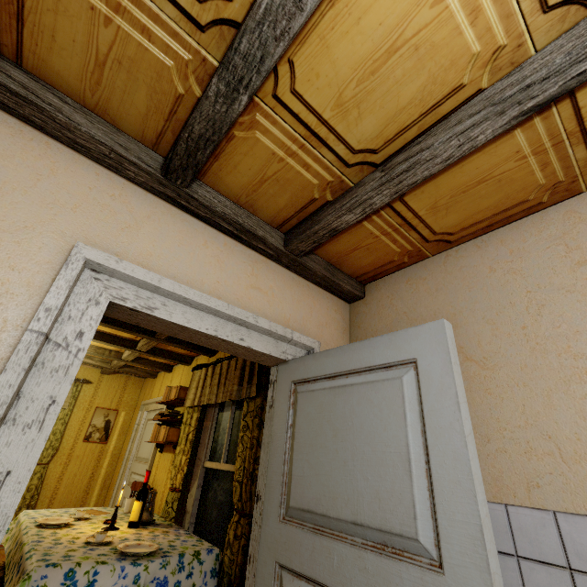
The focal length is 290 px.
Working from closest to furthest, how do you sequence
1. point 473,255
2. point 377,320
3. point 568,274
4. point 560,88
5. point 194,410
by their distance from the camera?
point 560,88 → point 568,274 → point 473,255 → point 377,320 → point 194,410

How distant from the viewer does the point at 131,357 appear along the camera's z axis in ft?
15.8

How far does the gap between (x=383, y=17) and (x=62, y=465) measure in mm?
7470

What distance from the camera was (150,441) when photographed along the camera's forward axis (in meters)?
4.16

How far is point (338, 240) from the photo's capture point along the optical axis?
207cm

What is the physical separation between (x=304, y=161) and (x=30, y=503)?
691 cm

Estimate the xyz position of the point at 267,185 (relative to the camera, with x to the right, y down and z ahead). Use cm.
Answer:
(-15, -63, 170)

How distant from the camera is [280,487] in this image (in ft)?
5.10

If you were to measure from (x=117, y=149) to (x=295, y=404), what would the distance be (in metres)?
1.64

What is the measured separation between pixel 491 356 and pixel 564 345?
311 mm

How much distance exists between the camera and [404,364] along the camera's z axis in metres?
1.30

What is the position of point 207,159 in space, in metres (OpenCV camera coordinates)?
(-0.43, -0.67, 1.46)

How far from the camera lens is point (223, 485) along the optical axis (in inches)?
121

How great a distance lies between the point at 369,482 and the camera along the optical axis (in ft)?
3.94

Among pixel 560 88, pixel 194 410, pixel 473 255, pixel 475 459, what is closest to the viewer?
pixel 475 459

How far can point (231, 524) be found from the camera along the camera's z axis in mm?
2441

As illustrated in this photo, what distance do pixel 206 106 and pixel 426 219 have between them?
137 centimetres

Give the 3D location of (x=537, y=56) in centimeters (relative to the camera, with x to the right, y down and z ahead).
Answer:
(89, -86, 107)

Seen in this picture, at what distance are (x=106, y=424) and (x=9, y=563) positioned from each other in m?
4.04

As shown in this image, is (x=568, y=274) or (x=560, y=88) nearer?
(x=560, y=88)

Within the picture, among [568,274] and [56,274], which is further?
[568,274]

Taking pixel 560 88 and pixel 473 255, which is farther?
pixel 473 255

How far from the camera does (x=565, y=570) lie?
1136mm
